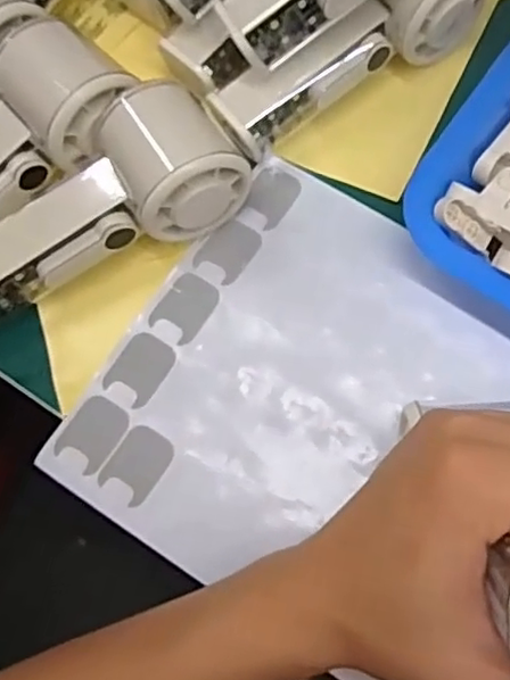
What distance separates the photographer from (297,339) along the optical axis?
0.348 meters

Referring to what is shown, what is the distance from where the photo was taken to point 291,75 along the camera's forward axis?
0.361 m

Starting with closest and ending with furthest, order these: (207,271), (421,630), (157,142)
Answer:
(421,630), (157,142), (207,271)

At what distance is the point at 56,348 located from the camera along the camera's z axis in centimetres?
36.1

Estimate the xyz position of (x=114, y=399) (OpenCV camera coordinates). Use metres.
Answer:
(-0.065, 0.028, 0.347)

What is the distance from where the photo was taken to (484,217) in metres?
0.325

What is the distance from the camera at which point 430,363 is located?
335mm

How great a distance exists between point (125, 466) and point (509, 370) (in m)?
0.186

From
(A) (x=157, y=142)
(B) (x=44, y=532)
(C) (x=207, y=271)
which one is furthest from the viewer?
(B) (x=44, y=532)

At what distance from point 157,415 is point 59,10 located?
249 mm

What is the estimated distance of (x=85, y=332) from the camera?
1.197ft

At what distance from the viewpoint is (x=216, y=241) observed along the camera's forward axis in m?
0.366

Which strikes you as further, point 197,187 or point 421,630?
point 197,187

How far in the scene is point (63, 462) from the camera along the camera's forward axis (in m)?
0.344

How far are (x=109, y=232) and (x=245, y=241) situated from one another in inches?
2.61

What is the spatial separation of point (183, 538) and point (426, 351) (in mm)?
141

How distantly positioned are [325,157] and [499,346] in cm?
13.7

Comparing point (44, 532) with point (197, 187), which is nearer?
point (197, 187)

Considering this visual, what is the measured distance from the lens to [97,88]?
339mm

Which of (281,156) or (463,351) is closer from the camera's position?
(463,351)

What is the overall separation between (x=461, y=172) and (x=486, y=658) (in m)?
0.232

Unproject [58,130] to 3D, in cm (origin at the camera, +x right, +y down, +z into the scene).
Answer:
(-9.0, -9.8, 34.1)

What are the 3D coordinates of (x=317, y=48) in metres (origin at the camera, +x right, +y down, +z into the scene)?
(0.032, -0.149, 0.355)
